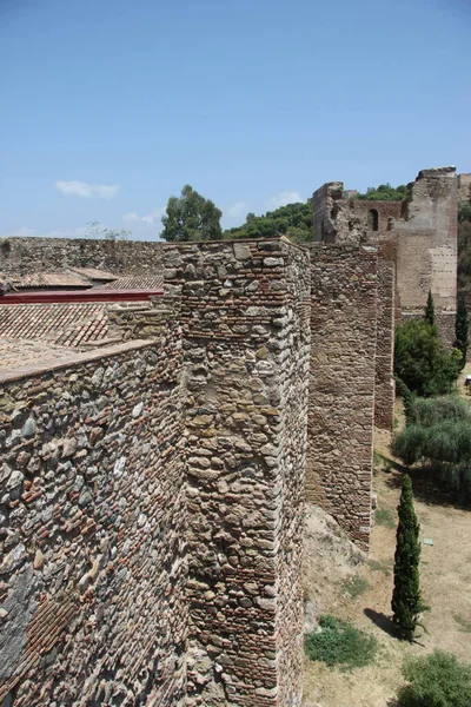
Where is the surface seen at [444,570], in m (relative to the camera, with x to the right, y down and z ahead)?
(4.12, 4.28, 11.04)

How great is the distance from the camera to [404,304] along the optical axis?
102 ft

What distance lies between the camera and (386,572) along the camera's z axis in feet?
34.1

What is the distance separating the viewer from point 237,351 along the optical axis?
484 cm

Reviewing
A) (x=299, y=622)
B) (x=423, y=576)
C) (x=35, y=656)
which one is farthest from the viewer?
(x=423, y=576)

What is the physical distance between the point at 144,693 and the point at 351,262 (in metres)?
7.15

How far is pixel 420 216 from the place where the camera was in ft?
98.3

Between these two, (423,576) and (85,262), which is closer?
(423,576)

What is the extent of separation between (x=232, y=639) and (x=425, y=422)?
47.0ft

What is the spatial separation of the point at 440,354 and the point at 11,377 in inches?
959

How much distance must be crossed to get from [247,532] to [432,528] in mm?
9693

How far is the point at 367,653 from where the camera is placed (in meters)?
8.23

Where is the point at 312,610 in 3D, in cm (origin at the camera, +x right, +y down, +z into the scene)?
(118, 395, 861)

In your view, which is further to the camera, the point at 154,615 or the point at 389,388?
the point at 389,388

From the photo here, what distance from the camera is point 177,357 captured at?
4887 mm

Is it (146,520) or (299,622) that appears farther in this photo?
(299,622)

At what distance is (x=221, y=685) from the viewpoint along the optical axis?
17.1ft

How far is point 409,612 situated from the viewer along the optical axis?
28.9 ft

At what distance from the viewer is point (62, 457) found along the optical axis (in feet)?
10.6

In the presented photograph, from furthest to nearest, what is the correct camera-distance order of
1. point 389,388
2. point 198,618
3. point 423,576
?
point 389,388
point 423,576
point 198,618

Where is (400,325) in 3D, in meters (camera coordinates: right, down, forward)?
(7.77, -1.30, 26.33)

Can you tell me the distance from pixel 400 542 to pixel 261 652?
512cm

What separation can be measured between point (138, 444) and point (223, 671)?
2.56 m
